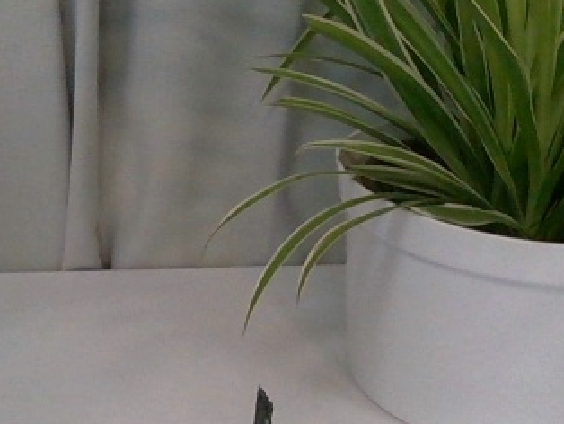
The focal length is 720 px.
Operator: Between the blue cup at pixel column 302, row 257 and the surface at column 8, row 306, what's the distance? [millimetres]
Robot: I can't find the blue cup in this picture.
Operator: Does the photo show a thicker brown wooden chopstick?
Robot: No
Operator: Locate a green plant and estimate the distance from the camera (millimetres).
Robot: column 530, row 70, 329 mm
